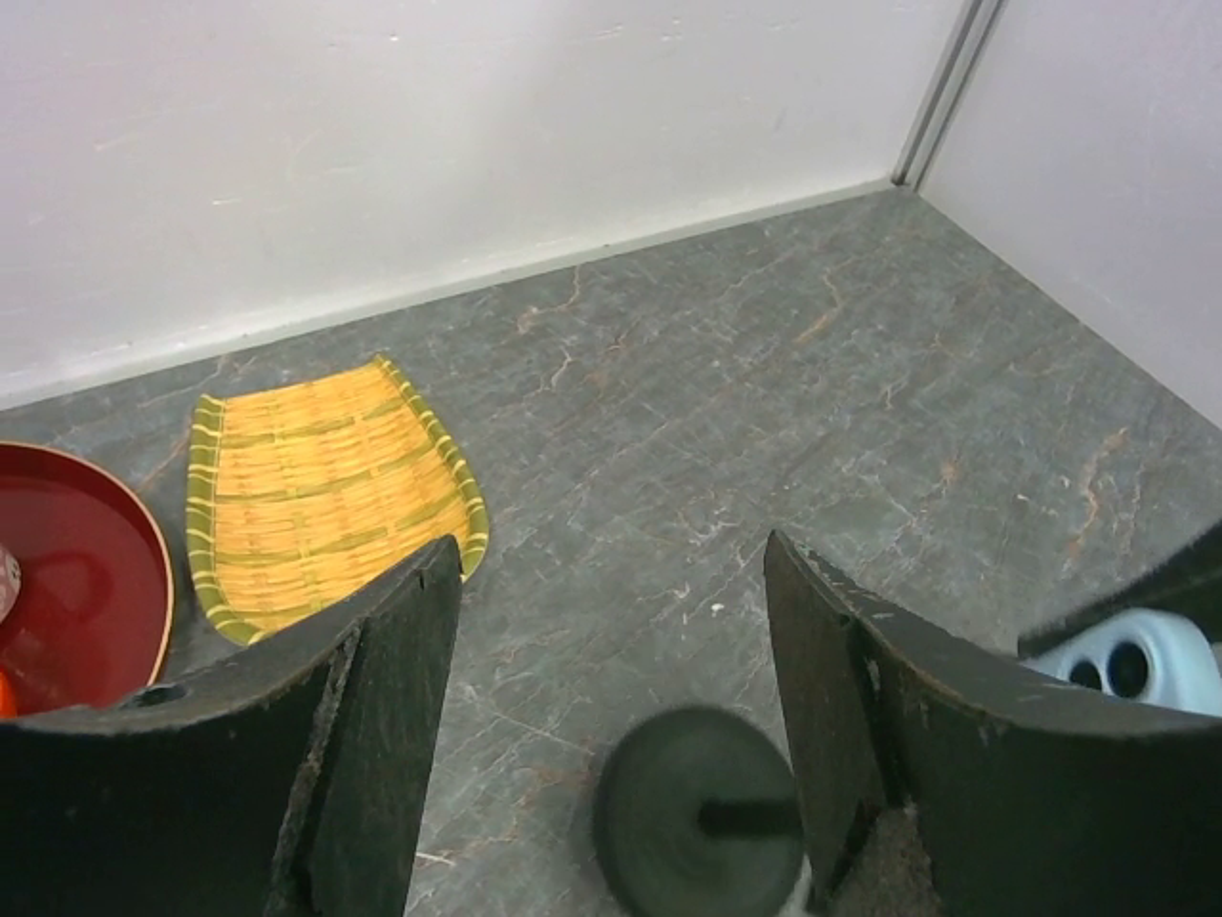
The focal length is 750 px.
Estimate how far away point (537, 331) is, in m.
0.627
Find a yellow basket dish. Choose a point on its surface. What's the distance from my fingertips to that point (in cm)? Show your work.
Where the fingertips would meet: pixel (613, 554), depth ≈ 14.9 cm
Yellow basket dish: pixel (333, 476), depth ≈ 49.9 cm
Ahead = object depth - fingertip depth = 49.9 - 14.9 = 35.0 cm
Right of the fingertips ≈ -19.1 cm
Down from the fingertips ≈ -0.8 cm
Total distance = √(ahead² + right² + down²) = √(35.0² + (-19.1)² + (-0.8)²) = 39.9 cm
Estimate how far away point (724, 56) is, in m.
0.653
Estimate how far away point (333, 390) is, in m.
0.528
